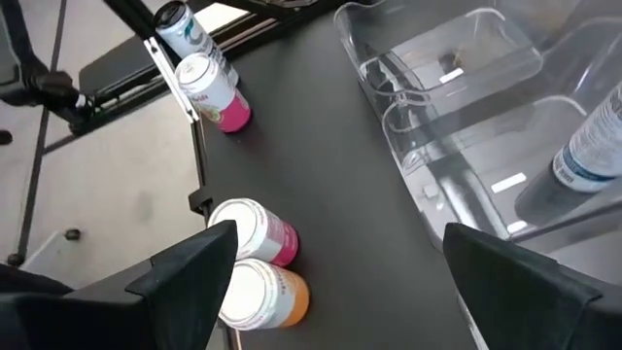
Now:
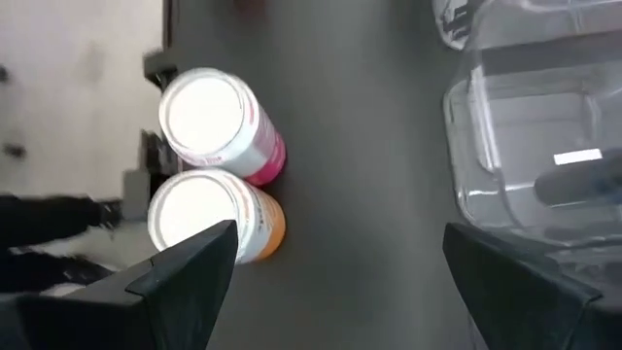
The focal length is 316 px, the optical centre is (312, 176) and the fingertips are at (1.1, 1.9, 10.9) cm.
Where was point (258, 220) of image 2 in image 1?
[280, 286]
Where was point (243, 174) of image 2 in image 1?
[268, 259]
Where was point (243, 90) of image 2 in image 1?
[254, 206]
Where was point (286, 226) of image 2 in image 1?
[310, 293]
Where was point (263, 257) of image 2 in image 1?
[295, 321]
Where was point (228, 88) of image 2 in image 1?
[245, 207]
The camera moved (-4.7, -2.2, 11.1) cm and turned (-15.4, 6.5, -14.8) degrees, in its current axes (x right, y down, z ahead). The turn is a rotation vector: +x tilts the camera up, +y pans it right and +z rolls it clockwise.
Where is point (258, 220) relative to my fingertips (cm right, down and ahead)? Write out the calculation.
In image 1: (280, 286)
Lens distortion: small
Corrected for the turn = (280, 286) rotated by (15.4, -6.5, 14.8) degrees = (230, 183)
Shift in y = 183 - 220 = -37 px
Pixels from centre = 183 - 176 = 7 px
Depth = (focal length × move down - pixels from centre × move ahead) / shift = (316 × (-2.2) - 7 × 11.1) / (-37) = (-695.2 - 77.7) / (-37) = -772.9 / (-37) = 20.9 cm
Right of the camera = (x - centre x) × depth / focal length = (258 - 312) × 20.9 / 316 = -3.6 cm
Down from the camera = (y - centre y) × depth / focal length = (220 - 176) × 20.9 / 316 = 2.9 cm
From the fingertips = (right, down, depth) - fingertips = (-3.6, 2.9, 20.9) - (1.1, 1.9, 10.9) = (-4.7, 1.0, 10.0) cm
If I closed now, would that point be between the fingertips? no
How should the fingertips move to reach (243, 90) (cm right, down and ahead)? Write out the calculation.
In image 1: (254, 206)
Lens distortion: small
Corrected for the turn = (254, 206) rotated by (15.4, -6.5, 14.8) degrees = (220, 99)
Shift in x = 220 - 243 = -23 px
Pixels from centre = 220 - 312 = -92 px
Depth = (focal length × move right - pixels from centre × move ahead) / shift = (316 × (-4.7) - (-92) × 11.1) / (-23) = (-1485.2 - (-1021.2)) / (-23) = -464 / (-23) = 20.2 cm
Right of the camera = (x - centre x) × depth / focal length = (243 - 312) × 20.2 / 316 = -4.4 cm
Down from the camera = (y - centre y) × depth / focal length = (90 - 176) × 20.2 / 316 = -5.5 cm
From the fingertips = (right, down, depth) - fingertips = (-4.4, -5.5, 20.2) - (1.1, 1.9, 10.9) = (-5.5, -7.4, 9.3) cm
If I closed now, would that point be between the fingertips? no
